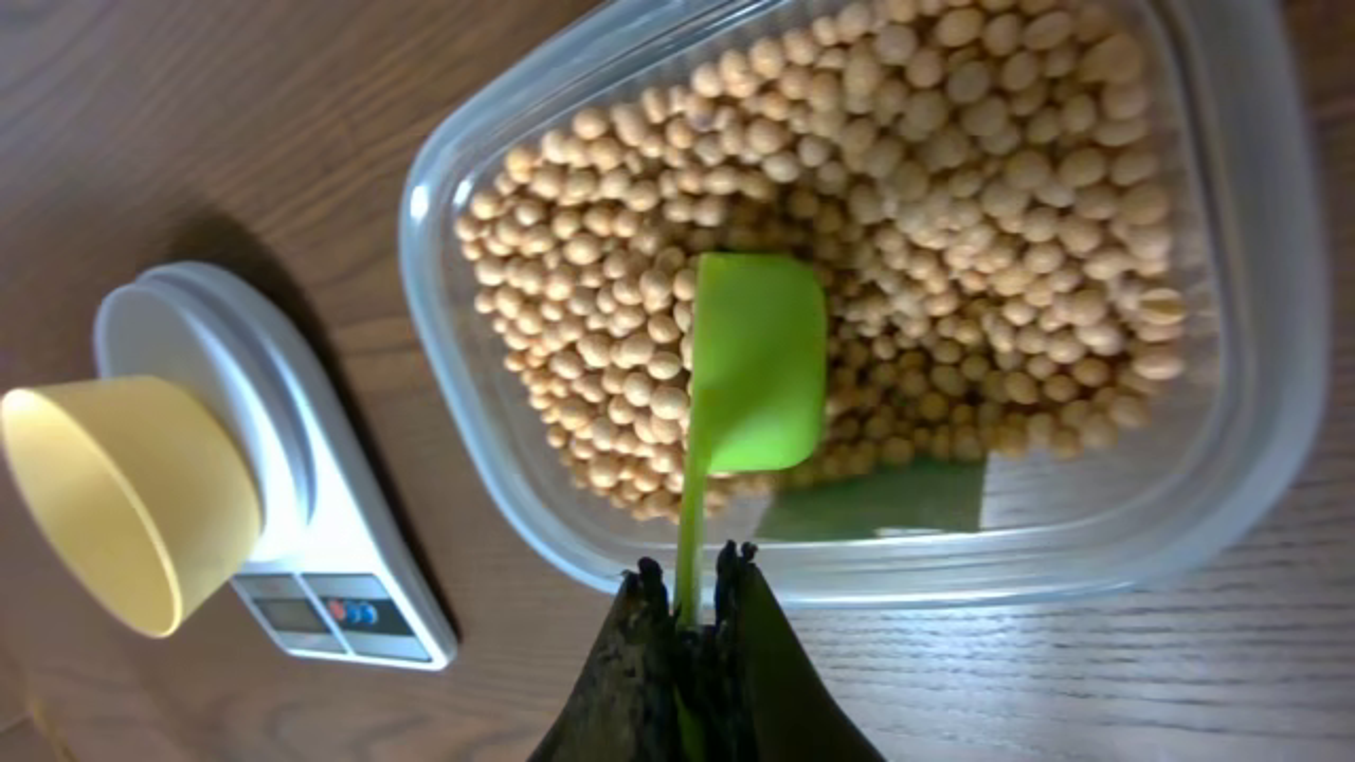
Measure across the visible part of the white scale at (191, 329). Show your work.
Real size ≈ 21.8 cm
Edges: (148, 272), (397, 665)
Size in the image = √((397 - 148)² + (665 - 272)²) = 465 px
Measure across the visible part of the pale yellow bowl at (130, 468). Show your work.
Real size ≈ 10.2 cm
Edges: (53, 386), (219, 586)
Size in the image = √((219 - 53)² + (586 - 386)²) = 260 px
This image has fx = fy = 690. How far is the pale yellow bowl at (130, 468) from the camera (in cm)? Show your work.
Depth = focal length × real size / size in the image = 690 × 10.2 / 260 = 27.1 cm
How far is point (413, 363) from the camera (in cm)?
28.3
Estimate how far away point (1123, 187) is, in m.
0.11
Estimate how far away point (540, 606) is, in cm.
30.0
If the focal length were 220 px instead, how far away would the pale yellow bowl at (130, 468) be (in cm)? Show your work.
Depth = focal length × real size / size in the image = 220 × 10.2 / 260 = 8.6 cm
